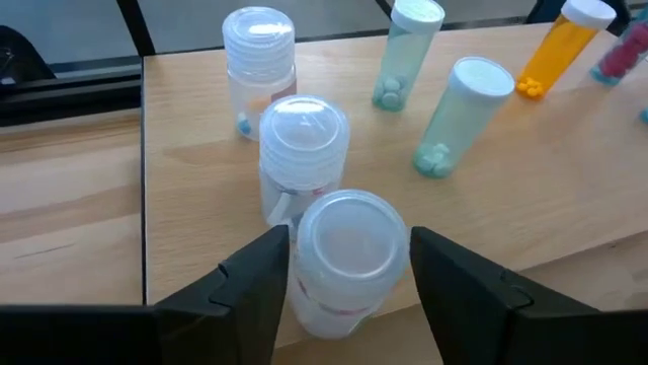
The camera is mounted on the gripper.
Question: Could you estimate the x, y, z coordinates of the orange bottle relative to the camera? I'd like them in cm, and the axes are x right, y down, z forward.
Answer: (15.1, -9.8, 18.8)

